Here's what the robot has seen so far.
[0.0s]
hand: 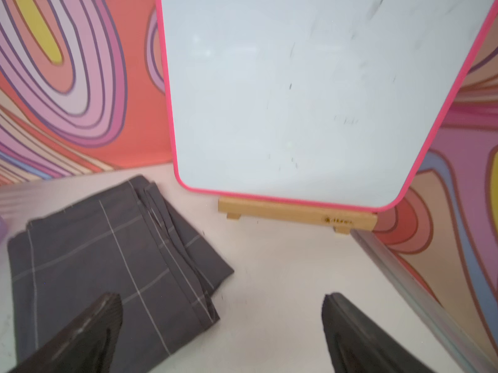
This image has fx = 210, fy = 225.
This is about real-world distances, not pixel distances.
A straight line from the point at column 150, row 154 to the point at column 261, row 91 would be 0.308m long.
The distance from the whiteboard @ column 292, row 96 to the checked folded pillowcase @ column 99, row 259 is 0.292m.
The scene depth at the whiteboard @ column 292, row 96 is 0.226m.
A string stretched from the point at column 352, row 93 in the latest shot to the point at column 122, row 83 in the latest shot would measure 0.360m.
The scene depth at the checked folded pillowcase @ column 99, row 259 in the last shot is 0.246m.
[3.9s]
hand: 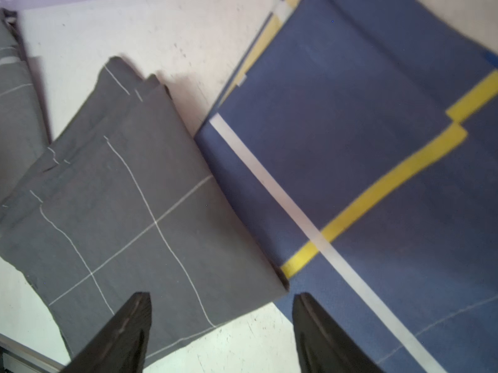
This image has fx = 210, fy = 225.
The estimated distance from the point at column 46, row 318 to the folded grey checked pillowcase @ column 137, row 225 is 0.196m.
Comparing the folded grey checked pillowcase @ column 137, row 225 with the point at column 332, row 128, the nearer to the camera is the point at column 332, row 128.
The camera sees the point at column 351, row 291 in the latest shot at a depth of 0.149m.
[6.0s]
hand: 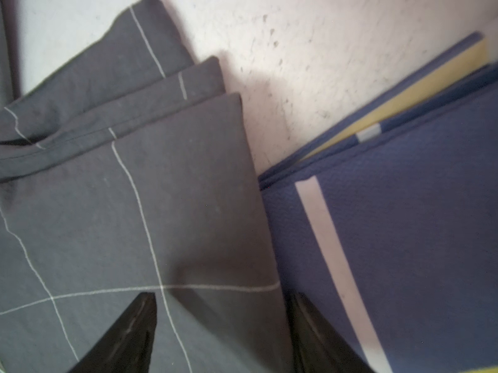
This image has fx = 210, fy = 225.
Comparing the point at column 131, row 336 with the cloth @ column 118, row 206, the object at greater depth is the cloth @ column 118, row 206.
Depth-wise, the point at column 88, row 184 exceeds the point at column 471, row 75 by 0.020m.
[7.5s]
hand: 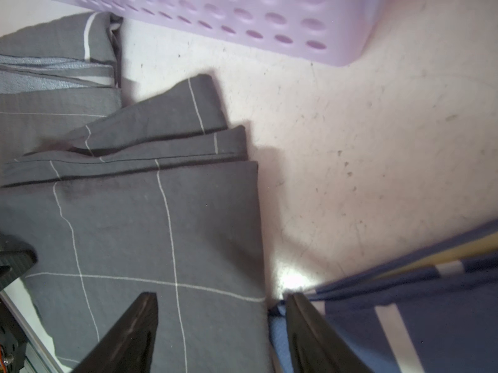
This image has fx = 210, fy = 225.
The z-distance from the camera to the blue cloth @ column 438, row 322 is 0.097m.
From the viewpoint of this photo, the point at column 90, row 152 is 0.156m away.
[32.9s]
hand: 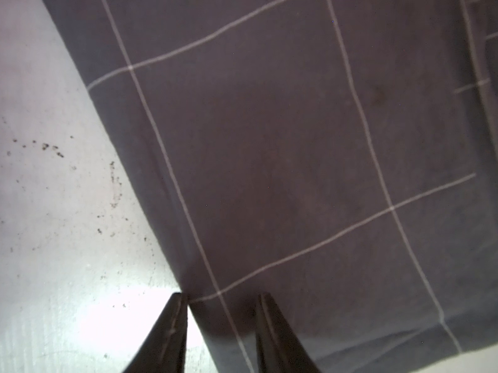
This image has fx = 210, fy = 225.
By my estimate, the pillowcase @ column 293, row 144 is 0.092m from the camera.
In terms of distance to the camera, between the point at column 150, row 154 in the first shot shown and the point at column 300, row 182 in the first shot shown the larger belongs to the point at column 150, row 154 in the first shot shown.
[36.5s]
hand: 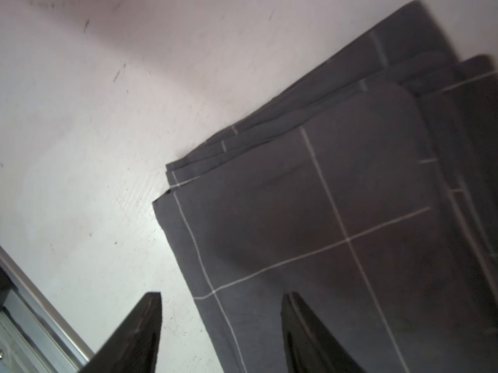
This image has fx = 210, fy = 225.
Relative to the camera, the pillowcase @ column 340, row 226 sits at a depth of 0.139m.
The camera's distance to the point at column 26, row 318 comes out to 0.195m.
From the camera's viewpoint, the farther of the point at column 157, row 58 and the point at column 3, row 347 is the point at column 3, row 347.
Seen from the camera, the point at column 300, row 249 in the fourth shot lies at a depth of 0.127m.
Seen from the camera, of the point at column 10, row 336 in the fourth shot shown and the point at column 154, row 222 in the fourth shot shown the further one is the point at column 10, row 336 in the fourth shot shown.
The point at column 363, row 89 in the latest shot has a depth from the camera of 0.133m.
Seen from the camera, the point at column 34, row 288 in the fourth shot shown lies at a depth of 0.196m.
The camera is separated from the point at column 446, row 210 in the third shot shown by 0.088m.
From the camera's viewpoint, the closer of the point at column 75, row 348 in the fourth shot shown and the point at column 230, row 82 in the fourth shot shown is the point at column 230, row 82 in the fourth shot shown.
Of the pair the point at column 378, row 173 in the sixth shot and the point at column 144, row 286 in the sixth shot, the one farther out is the point at column 144, row 286 in the sixth shot.
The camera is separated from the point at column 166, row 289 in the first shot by 0.225m.
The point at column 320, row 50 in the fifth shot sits 0.093m from the camera.
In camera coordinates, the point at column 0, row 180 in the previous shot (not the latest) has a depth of 0.092m.
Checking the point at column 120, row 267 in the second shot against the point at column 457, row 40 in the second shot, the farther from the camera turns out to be the point at column 120, row 267 in the second shot.
